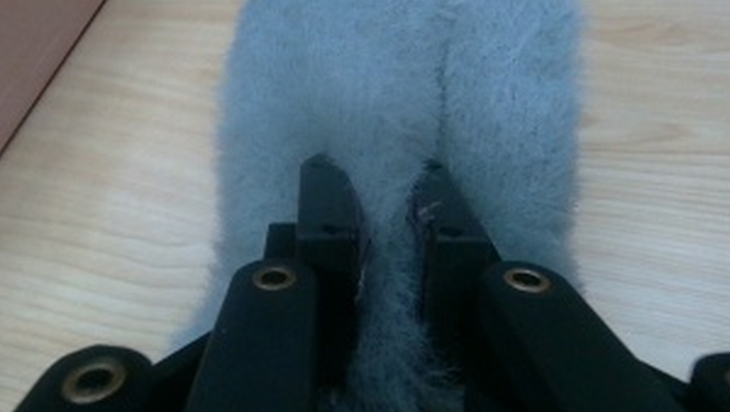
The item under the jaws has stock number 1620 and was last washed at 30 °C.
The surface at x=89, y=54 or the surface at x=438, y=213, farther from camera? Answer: surface at x=89, y=54
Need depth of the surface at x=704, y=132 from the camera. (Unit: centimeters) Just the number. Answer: 23.9
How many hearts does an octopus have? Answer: An octopus has three hearts.
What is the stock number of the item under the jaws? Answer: Its stock number is 1620.
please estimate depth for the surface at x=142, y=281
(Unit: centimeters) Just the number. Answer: 21.5
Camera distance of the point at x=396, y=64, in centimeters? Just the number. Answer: 10.9
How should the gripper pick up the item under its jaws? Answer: Gently pinch a fold of it.
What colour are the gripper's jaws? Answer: The jaws are black.
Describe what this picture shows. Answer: Two black gripper jaws are over a fluffy blue-grey item lying on a pale wood-grain surface, with part of a reddish-brown object in the top left corner.
